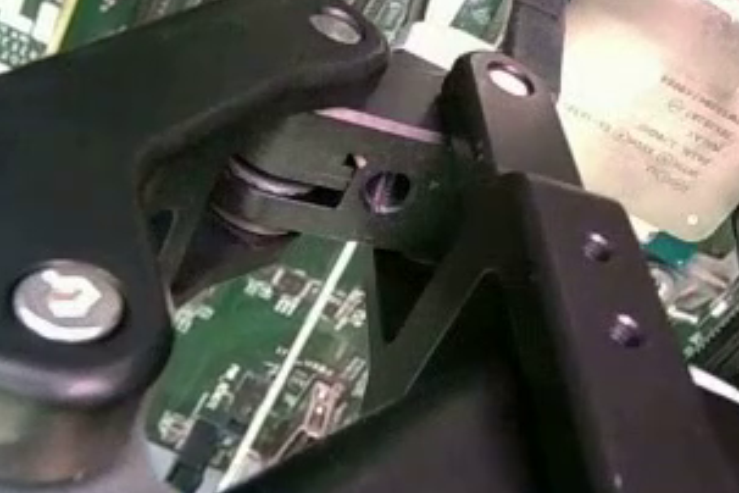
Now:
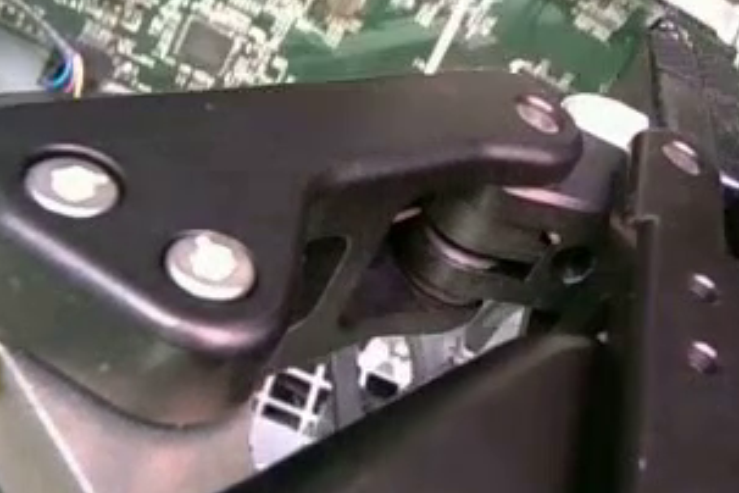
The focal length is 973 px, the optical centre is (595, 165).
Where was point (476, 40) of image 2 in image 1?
[348, 331]
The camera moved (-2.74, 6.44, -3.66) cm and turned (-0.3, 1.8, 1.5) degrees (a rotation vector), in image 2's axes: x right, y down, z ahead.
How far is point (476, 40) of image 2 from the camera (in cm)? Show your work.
In image 1: (348, 331)
Lens distortion: small
Without the rotation = (348, 331) rotated by (0.3, -1.8, -1.5) degrees = (320, 334)
Shift in y = 334 - 40 = 294 px
Pixels from centre = 334 - 165 = 169 px
Depth = (focal length * move down - pixels from centre * move ahead) / shift = (973 * 6.44 - 169 * (-3.66)) / 294 = (6266.12 - (-618.54)) / 294 = 6884.66 / 294 = 23.4 cm
